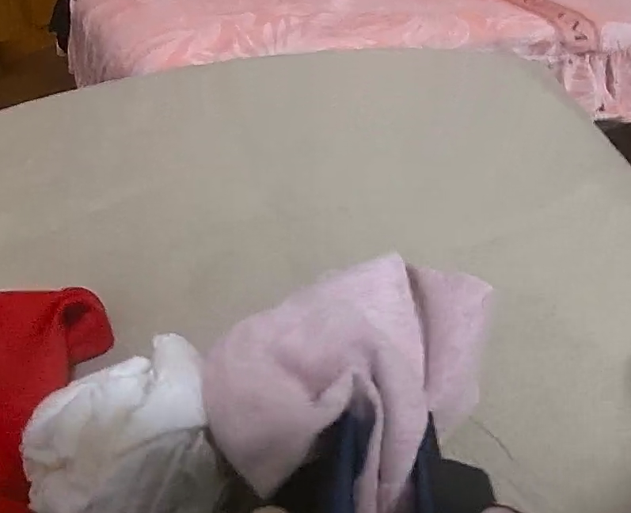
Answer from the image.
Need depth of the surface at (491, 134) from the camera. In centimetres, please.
Approximately 24.7 cm.
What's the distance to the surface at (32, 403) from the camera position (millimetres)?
Approximately 122 mm.
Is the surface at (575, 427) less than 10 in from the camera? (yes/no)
Yes.
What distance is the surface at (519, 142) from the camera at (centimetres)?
Approximately 24.1 cm.
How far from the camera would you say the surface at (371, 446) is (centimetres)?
Approximately 9.6 cm.
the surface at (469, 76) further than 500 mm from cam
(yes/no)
No.
